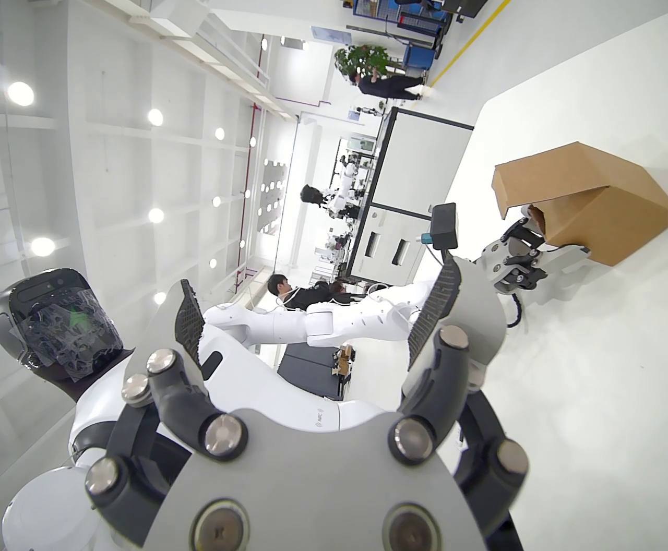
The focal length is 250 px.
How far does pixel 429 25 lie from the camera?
3873 millimetres

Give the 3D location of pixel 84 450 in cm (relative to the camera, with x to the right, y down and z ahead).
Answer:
(-32.9, 25.8, 32.7)

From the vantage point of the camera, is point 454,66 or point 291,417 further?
point 454,66

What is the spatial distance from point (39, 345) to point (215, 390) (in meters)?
0.303

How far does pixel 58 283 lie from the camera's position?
44.4 cm

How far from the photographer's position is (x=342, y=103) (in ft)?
19.224

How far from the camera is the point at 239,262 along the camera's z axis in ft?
22.613

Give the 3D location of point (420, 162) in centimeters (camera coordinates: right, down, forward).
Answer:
(40.0, -41.8, 97.7)

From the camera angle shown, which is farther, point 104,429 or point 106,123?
point 106,123

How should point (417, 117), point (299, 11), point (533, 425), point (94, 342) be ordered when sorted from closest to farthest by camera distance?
point (533, 425) < point (94, 342) < point (417, 117) < point (299, 11)

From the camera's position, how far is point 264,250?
6.898m

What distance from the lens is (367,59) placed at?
4.767m

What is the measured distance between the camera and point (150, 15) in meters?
2.963

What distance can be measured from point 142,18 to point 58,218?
293.4 centimetres

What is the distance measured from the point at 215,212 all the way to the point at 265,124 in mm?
2650

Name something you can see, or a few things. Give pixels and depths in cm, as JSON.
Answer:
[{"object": "carton", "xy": [585, 209], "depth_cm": 21.5}]

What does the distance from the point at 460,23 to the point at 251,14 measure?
136.27 inches

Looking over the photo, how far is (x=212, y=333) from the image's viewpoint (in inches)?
20.73
